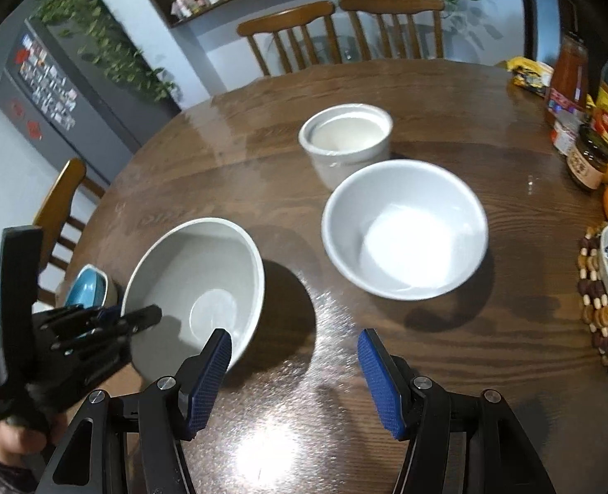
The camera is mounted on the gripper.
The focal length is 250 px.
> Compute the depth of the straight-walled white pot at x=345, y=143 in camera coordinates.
23.4 cm
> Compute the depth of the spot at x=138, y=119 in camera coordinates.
98.3 cm
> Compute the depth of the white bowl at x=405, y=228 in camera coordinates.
19.9 cm
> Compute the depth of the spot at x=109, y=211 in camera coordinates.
41.7 cm
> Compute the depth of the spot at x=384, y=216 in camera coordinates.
20.7 cm
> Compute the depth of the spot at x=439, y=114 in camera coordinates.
27.3 cm
